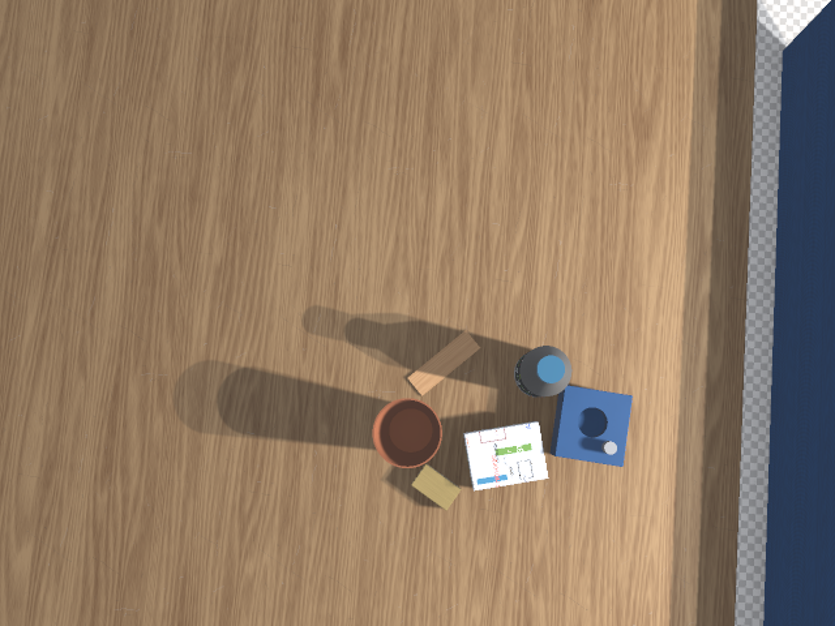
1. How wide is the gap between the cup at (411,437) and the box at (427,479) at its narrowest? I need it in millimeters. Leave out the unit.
14
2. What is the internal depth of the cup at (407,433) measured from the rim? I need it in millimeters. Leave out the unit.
111
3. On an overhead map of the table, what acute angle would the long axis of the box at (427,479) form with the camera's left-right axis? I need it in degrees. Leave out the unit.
36
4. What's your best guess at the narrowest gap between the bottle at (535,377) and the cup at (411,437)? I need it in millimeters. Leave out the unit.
104
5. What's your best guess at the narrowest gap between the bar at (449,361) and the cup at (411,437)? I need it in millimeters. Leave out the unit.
16
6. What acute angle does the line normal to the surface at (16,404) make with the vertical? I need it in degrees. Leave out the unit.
0
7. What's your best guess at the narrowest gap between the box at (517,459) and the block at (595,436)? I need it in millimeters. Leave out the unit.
11
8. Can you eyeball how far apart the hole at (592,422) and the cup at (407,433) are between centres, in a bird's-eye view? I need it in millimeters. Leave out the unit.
214
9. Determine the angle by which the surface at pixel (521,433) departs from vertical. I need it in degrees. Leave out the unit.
90
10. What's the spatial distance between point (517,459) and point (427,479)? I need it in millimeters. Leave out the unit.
110
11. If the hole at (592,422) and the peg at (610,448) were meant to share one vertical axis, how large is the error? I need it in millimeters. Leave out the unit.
34
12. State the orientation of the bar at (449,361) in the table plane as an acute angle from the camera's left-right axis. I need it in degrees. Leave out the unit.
39
